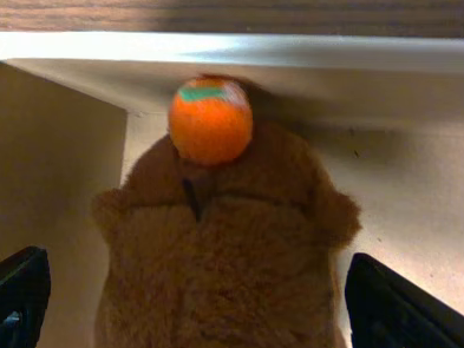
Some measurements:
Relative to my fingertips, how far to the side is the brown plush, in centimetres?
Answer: Right: 0.7cm
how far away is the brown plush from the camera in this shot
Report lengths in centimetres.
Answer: Roughly 8.6cm
